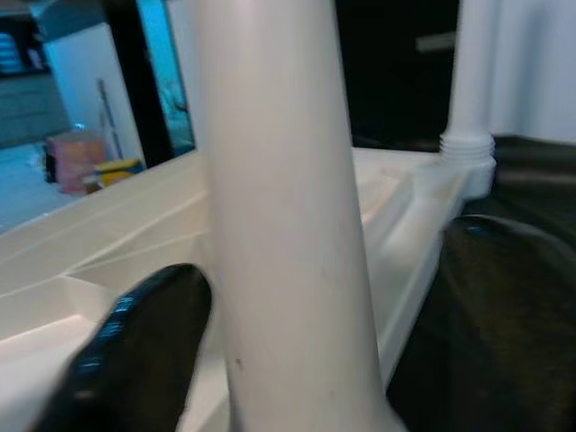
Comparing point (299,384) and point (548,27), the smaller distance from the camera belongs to point (299,384).
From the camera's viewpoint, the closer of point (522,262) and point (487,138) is point (522,262).
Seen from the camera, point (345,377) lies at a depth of 3.3in.
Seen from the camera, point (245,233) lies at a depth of 3.1in.
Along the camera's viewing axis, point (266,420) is 3.1in out.
